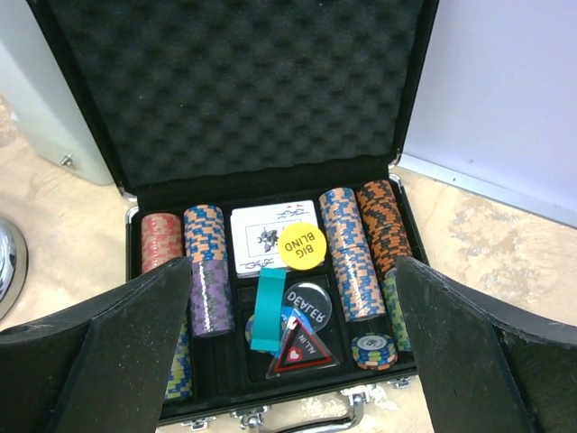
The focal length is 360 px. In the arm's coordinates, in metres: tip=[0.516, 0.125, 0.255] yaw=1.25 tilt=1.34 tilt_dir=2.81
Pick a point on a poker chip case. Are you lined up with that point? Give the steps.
Poker chip case: pixel (231, 104)
Going straight down, the gripper lands at: (282, 338)
Gap right in the picture ≈ -0.052 m
Gap up in the picture ≈ 0.192 m
Picture right, in the arm's axes = (cos(yaw), sin(yaw)) = (cos(1.25), sin(1.25)) = (0.315, 0.949)
Picture up, in the arm's axes = (-sin(yaw), cos(yaw)) = (-0.949, 0.315)
Move = gap right * picture right + gap up * picture up = -0.052 * (0.315, 0.949) + 0.192 * (-0.949, 0.315) = (-0.199, 0.011) m
Target = tip + move = (0.516, 0.125) + (-0.199, 0.011) = (0.317, 0.136) m
Length of the move = sqrt((-0.199)^2 + 0.011^2) = 0.199 m
Lined up (within 0.02 m)? 0.199 >= 0.02, so no
